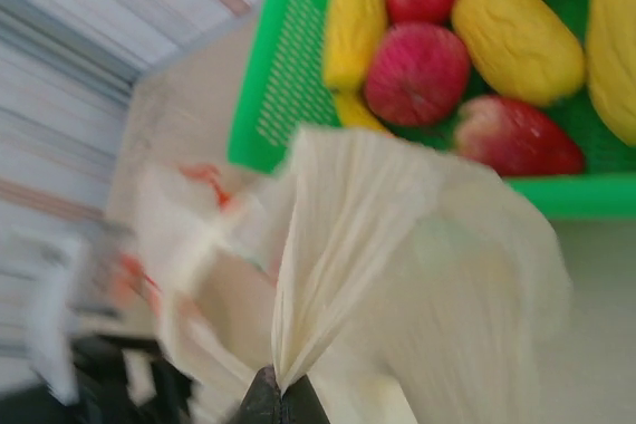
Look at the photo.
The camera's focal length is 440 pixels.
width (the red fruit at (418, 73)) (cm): 6.3
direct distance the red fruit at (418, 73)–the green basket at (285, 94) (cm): 11.3
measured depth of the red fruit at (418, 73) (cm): 28.3
